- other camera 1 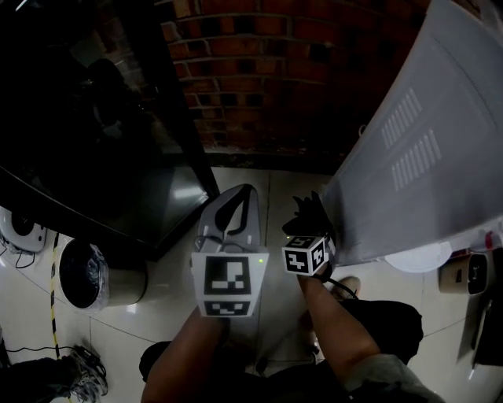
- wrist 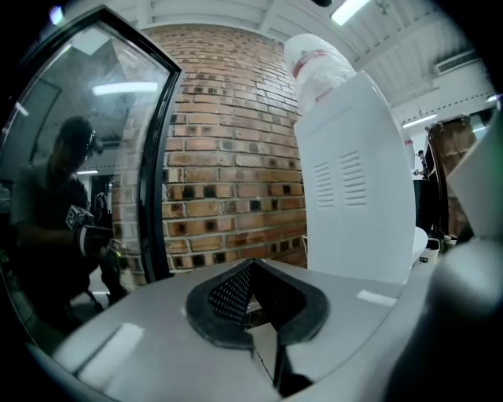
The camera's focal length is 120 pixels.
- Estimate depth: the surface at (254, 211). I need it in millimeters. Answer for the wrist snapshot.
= 452
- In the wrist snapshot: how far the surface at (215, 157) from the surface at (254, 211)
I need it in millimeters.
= 251
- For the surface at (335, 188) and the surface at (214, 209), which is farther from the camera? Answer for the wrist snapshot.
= surface at (214, 209)
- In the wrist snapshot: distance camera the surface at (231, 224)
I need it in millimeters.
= 419
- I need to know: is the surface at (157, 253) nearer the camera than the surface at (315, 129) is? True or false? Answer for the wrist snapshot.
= true
